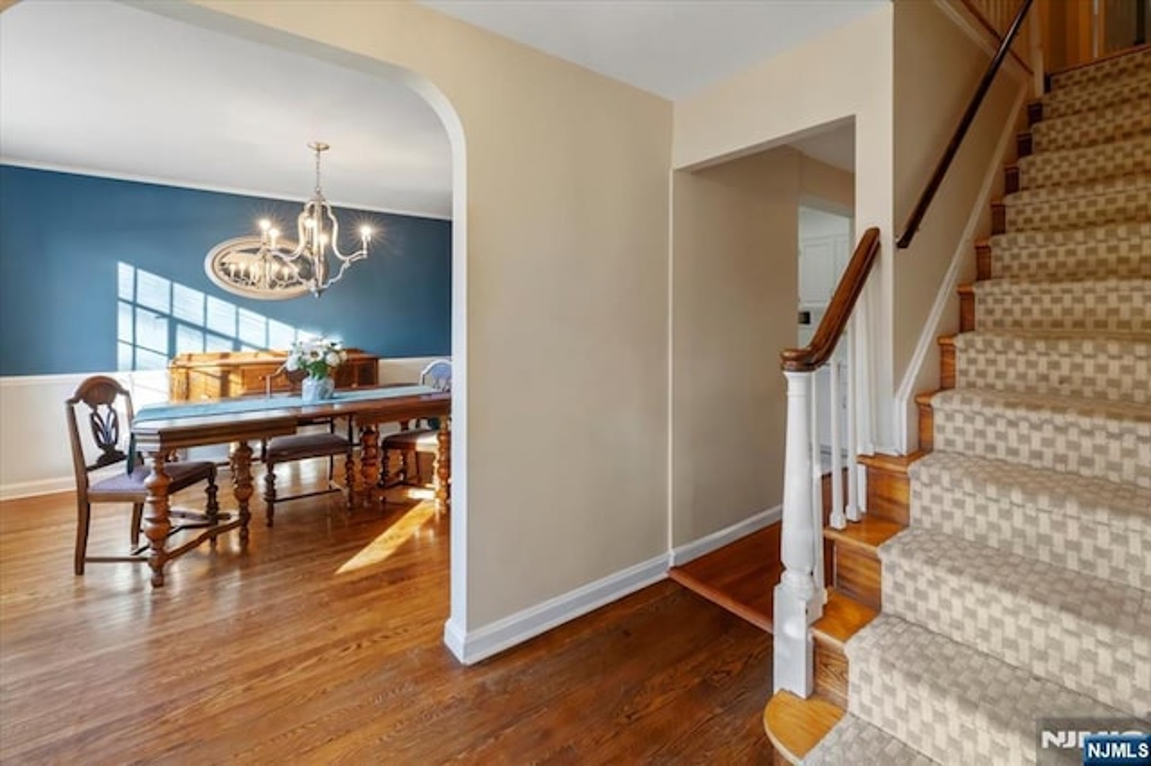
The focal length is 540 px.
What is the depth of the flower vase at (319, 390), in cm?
371.8
